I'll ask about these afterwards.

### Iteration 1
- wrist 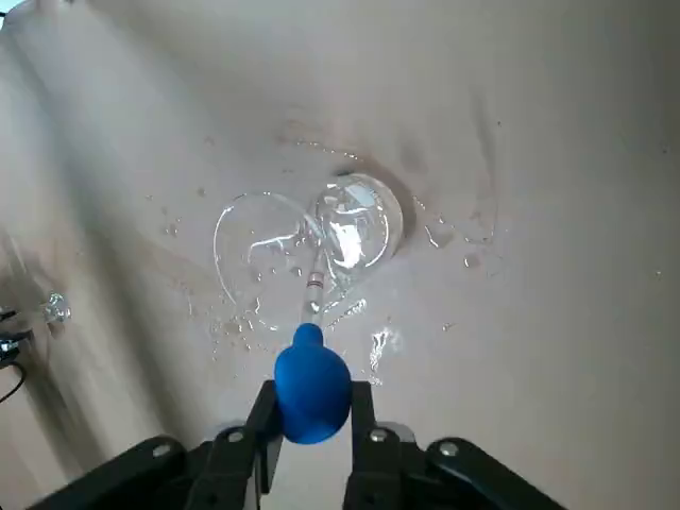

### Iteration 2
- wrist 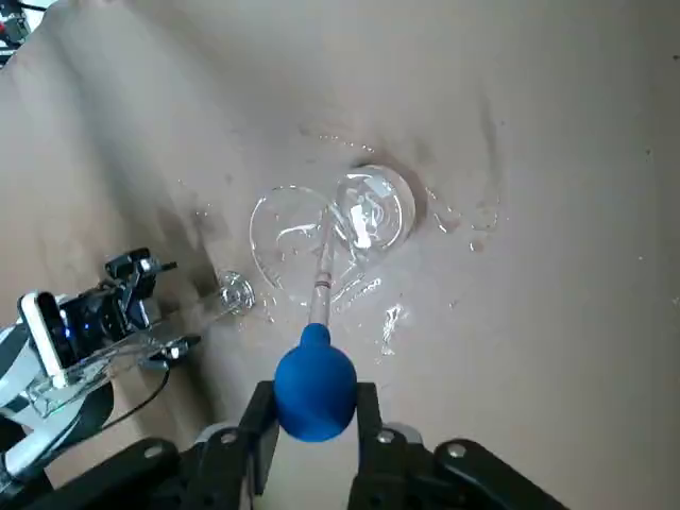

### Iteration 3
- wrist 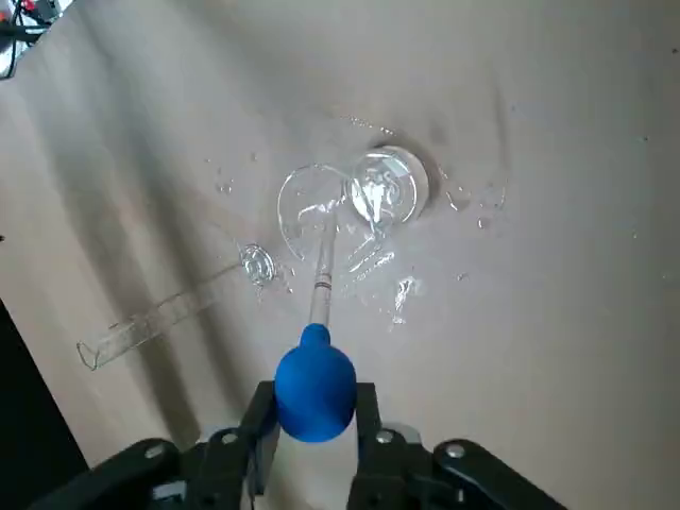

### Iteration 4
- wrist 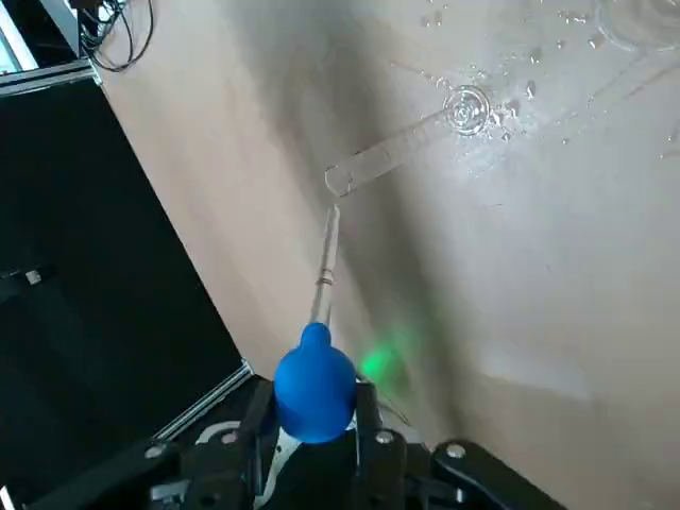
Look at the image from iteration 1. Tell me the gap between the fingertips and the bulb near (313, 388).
2.4 cm
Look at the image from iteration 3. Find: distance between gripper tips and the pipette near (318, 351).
2.4 cm
